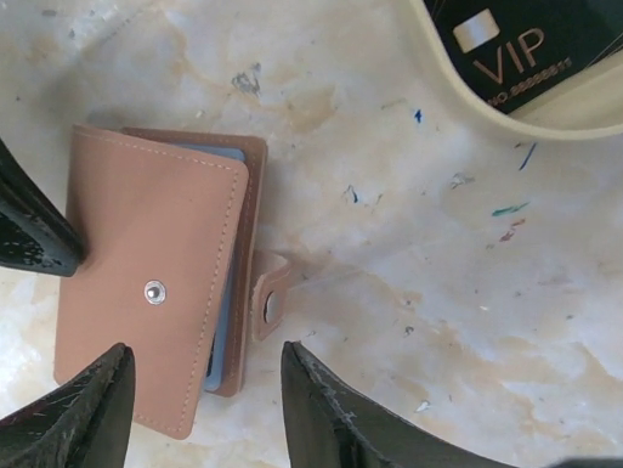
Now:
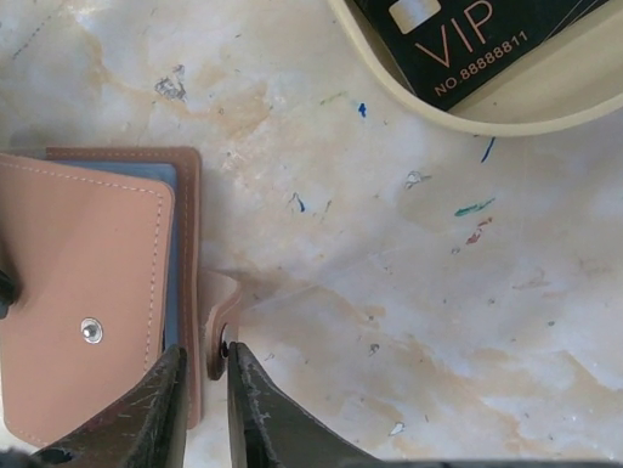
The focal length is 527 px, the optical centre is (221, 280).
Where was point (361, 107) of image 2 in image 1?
[417, 114]
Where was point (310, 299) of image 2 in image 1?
[354, 282]
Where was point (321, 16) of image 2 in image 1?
[389, 31]
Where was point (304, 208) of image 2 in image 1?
[357, 199]
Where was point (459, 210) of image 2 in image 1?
[496, 211]
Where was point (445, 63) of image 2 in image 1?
[498, 80]
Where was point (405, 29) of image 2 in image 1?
[465, 48]
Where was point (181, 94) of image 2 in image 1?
[255, 89]
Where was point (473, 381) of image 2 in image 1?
[495, 365]
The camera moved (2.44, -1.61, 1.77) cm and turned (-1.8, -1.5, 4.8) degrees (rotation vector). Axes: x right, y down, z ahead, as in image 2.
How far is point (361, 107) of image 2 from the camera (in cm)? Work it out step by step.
In image 1: (417, 114)
Lens distortion: small
Without the rotation = (417, 114) rotated by (1.8, 1.5, -4.8) degrees = (419, 77)
Disparity in x = 419 − 361 = 58 px
Pixels from centre = 419 − 221 = 198 px
Depth = (focal length × move right − pixels from centre × move ahead) / disparity = (527 × 2.44 − 198 × 1.77) / 58 = (1285.88 − 350.46) / 58 = 935.42 / 58 = 16.1 cm
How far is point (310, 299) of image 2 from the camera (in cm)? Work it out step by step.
In image 1: (354, 282)
Lens distortion: small
Without the rotation = (354, 282) rotated by (1.8, 1.5, -4.8) degrees = (368, 254)
Disparity in x = 368 − 310 = 58 px
Pixels from centre = 368 − 221 = 147 px
Depth = (focal length × move right − pixels from centre × move ahead) / disparity = (527 × 2.44 − 147 × 1.77) / 58 = (1285.88 − 260.19) / 58 = 1025.69 / 58 = 17.7 cm
